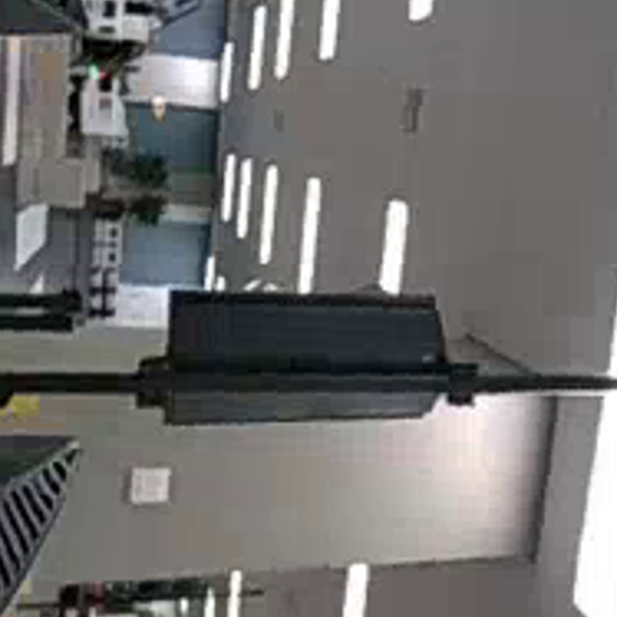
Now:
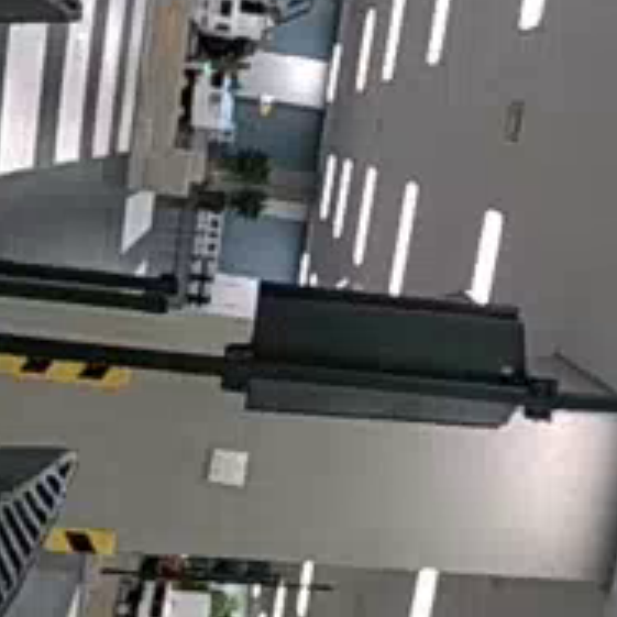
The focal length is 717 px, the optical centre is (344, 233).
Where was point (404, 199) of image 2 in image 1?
[307, 195]
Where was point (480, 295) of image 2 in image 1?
[390, 285]
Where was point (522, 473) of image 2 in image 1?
[447, 458]
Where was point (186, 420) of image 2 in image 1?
[100, 442]
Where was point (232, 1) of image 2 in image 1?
[116, 2]
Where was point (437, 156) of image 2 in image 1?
[338, 150]
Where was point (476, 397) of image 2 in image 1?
[400, 389]
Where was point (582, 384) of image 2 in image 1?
[496, 364]
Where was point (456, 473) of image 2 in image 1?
[384, 465]
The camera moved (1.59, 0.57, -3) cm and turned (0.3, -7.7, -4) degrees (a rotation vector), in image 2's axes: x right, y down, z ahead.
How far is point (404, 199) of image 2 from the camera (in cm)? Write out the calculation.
Same point in image 1: (307, 195)
Lens distortion: small
Corrected for the turn = (307, 195) rotated by (-0.3, 7.7, 4) degrees = (406, 200)
Disparity in x = 406 − 404 = 2 px, too small to triangulate
Depth by eye ≈ 663.7 cm
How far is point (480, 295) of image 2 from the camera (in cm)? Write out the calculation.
Same point in image 1: (390, 285)
Lens distortion: small
Corrected for the turn = (390, 285) rotated by (-0.3, 7.7, 4) degrees = (484, 296)
Disparity in x = 484 − 480 = 4 px, too small to triangulate
Depth by eye ≈ 440.7 cm
